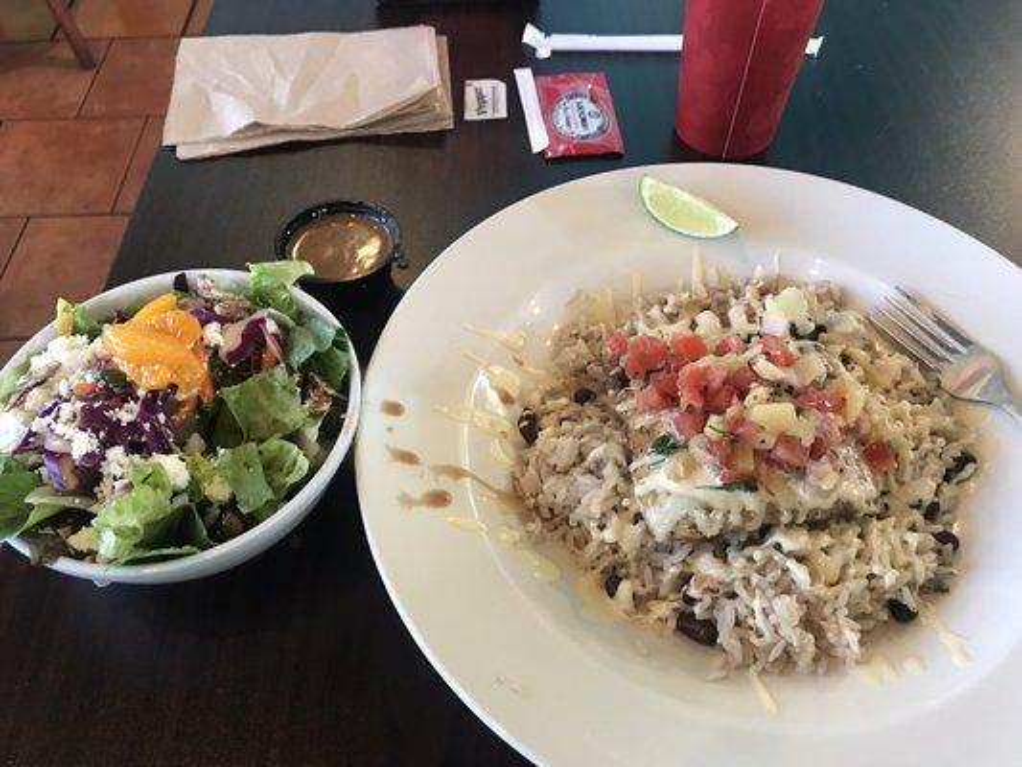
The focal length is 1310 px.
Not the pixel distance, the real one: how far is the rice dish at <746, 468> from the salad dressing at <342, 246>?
23.4cm

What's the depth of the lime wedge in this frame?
66.5cm

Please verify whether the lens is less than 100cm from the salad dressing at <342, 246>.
yes

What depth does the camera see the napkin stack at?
74.8cm

